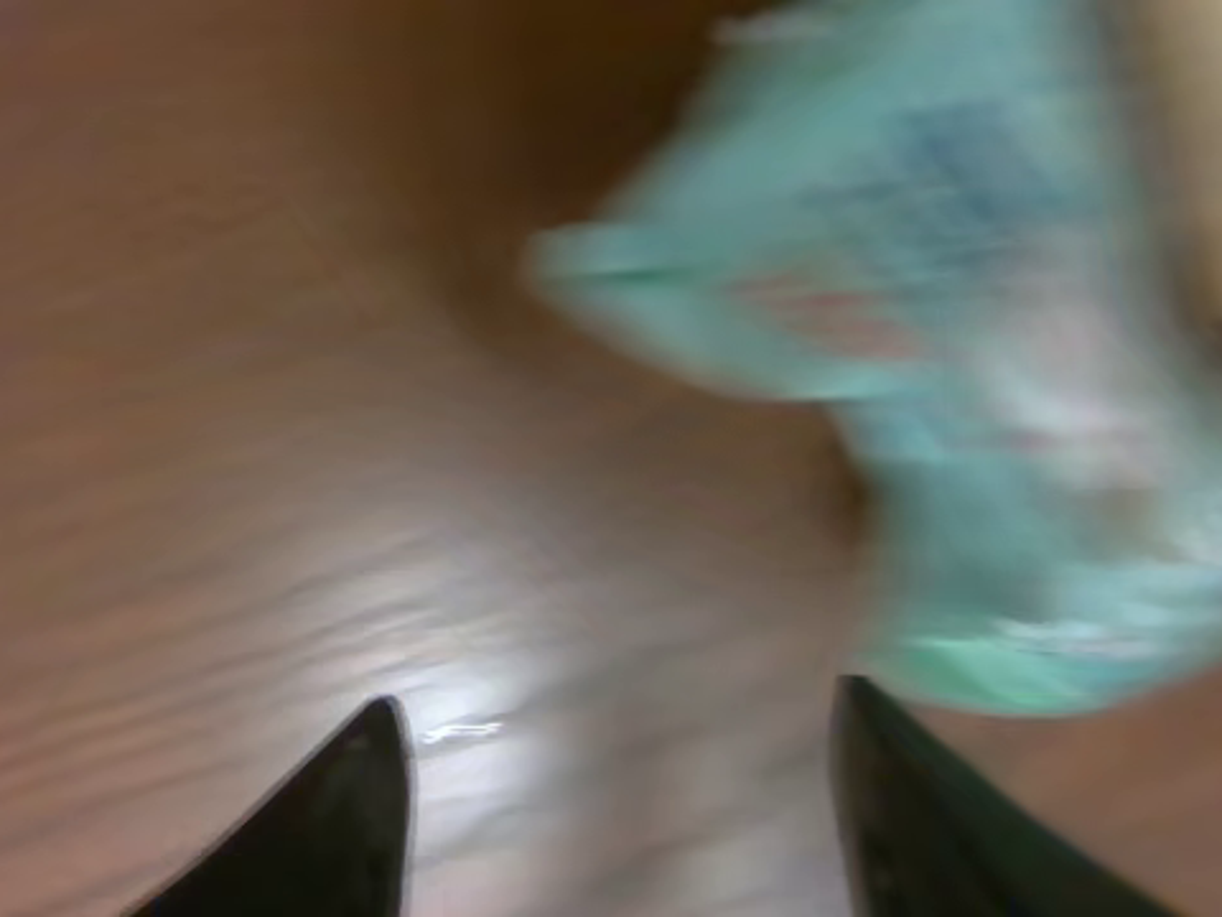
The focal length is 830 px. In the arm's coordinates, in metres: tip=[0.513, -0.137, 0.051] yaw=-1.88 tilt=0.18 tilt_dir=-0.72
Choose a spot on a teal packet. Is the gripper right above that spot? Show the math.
Teal packet: at (940, 161)
Going straight down, the gripper lands at: (578, 554)
Error right in the image: about 0.051 m
Error up in the image: about 0.069 m
Image right, in the arm's axes = (cos(yaw), sin(yaw)) = (cos(-1.88), sin(-1.88)) = (-0.304, -0.953)
Image up, in the arm's axes = (-sin(yaw), cos(yaw)) = (0.953, -0.304)
Move = error right * image right + error up * image up = 0.051 * (-0.304, -0.953) + 0.069 * (0.953, -0.304) = (0.050, -0.070) m
New position = tip + move = (0.513, -0.137) + (0.050, -0.070) = (0.563, -0.207) m
Length of the move = sqrt(0.050^2 + (-0.070)^2) = 0.086 m
Lined up (within 0.02 m)? 0.086 >= 0.02, so no
